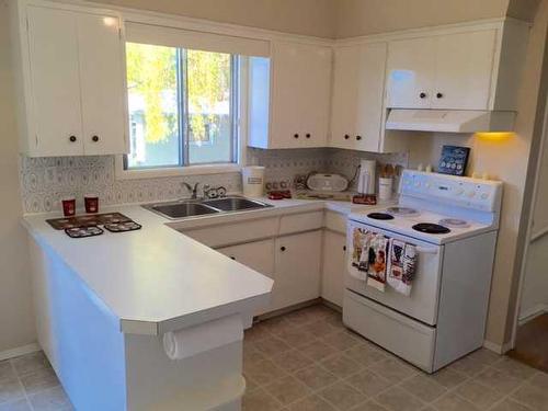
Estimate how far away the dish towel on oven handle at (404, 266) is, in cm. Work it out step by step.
Edge pixels: (403, 241), (399, 293)
Real size: about 33.2 cm
Size in the image = sqrt((403 - 399)^2 + (293 - 241)^2) = 52 px
Focal length: about 450 px
Distance = focal length * real size / size in the image = 450 * 33.2 / 52 = 287.3 cm
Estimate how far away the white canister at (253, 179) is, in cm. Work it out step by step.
Edge pixels: (253, 165), (253, 198)
Real size: about 26.9 cm
Size in the image = 198 - 165 = 33 px
Distance = focal length * real size / size in the image = 450 * 26.9 / 33 = 366.8 cm
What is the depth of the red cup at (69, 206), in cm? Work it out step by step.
Edge pixels: (68, 198), (68, 216)
Real size: about 12.0 cm
Size in the image = 216 - 198 = 18 px
Distance = focal length * real size / size in the image = 450 * 12.0 / 18 = 300.0 cm
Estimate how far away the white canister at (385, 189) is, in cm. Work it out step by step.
Edge pixels: (386, 177), (385, 201)
Real size: about 20.3 cm
Size in the image = sqrt((386 - 385)^2 + (201 - 177)^2) = 24 px
Distance = focal length * real size / size in the image = 450 * 20.3 / 24 = 380.6 cm
